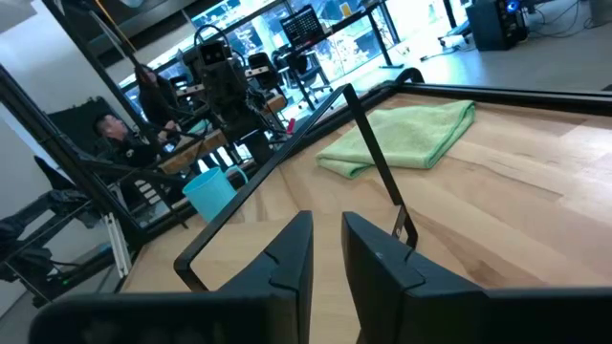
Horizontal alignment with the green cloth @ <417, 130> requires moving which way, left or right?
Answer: Right
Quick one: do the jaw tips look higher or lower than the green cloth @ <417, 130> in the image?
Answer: Lower
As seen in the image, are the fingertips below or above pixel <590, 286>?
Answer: Above
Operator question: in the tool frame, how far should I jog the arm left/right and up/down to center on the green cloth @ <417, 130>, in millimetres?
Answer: Right by 175 mm, then down by 62 mm
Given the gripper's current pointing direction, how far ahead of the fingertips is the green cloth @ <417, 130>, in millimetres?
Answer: ~406 mm
